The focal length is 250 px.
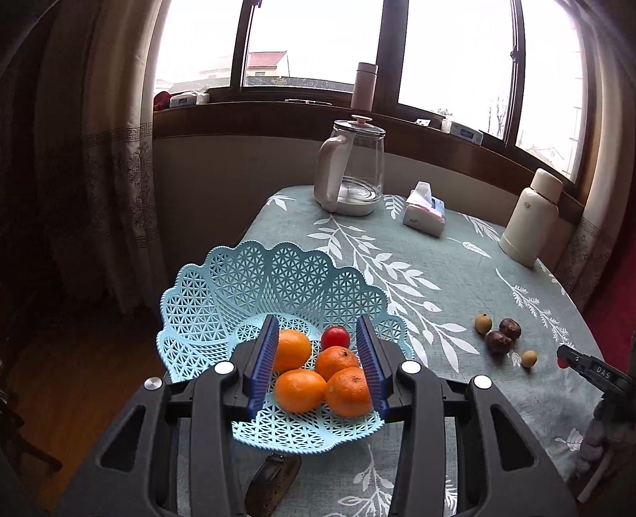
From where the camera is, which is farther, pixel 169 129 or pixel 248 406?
pixel 169 129

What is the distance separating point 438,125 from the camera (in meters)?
0.674

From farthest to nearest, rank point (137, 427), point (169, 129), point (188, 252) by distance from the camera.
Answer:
point (188, 252), point (169, 129), point (137, 427)

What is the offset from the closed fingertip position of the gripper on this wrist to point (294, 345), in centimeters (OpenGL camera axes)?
(-1.7, -3.5, -6.2)

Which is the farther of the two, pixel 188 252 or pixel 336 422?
pixel 188 252

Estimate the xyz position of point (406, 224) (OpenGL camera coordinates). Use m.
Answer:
(0.199, 0.079, -0.508)

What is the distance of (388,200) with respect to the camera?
0.612m

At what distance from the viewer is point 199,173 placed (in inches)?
30.06

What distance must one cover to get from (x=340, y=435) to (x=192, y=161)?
89.2cm

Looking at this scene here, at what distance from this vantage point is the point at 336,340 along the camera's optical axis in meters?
0.226

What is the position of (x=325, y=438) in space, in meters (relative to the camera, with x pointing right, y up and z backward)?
(0.007, -0.117, -0.131)

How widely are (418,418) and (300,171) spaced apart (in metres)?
0.760

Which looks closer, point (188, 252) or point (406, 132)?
point (406, 132)

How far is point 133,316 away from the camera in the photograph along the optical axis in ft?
3.264

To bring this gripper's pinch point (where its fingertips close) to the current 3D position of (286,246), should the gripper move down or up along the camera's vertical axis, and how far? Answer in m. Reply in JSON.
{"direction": "up", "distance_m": 0.051}

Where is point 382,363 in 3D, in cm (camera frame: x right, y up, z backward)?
(2.4, -3.7, -8.0)

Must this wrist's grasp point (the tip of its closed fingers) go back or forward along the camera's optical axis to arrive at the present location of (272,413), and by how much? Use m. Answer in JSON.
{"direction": "forward", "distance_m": 0.032}

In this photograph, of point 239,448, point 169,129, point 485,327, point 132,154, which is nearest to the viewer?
point 239,448

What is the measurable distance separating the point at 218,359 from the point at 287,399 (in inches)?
2.99

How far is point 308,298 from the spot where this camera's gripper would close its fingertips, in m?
0.150

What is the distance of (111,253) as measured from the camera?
78.5 cm

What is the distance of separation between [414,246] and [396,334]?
0.833ft

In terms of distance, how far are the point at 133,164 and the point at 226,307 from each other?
75.0 centimetres

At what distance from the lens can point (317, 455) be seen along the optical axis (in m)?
0.151

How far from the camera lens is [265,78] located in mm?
708

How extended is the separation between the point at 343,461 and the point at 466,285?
0.341m

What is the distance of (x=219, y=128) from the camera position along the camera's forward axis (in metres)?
0.676
